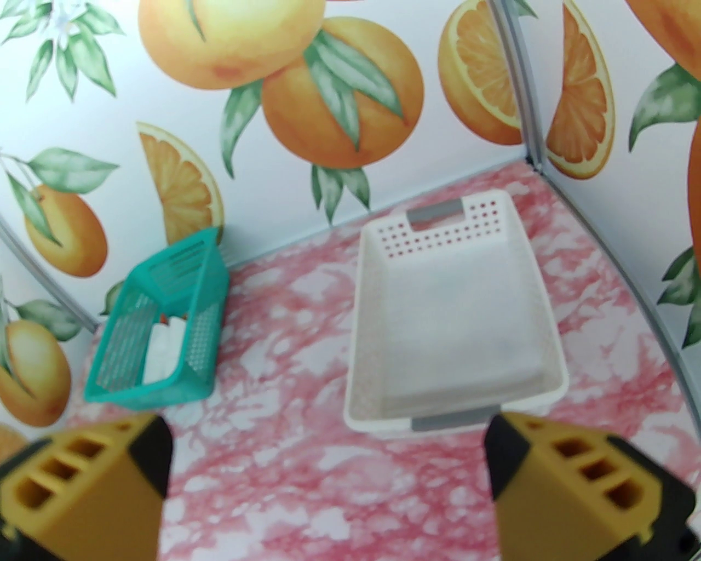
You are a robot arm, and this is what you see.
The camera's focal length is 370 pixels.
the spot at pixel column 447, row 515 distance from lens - 10.9 in.
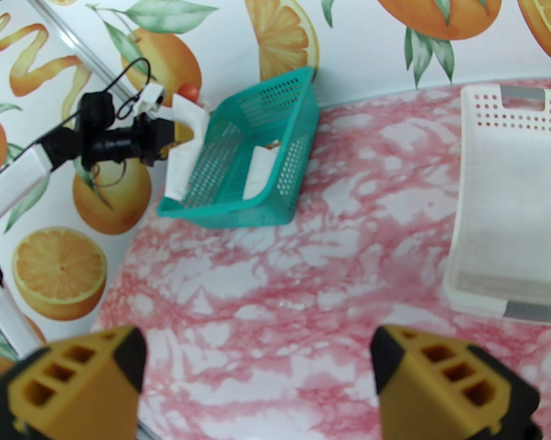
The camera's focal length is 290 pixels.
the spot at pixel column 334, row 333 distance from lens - 11.9 in.
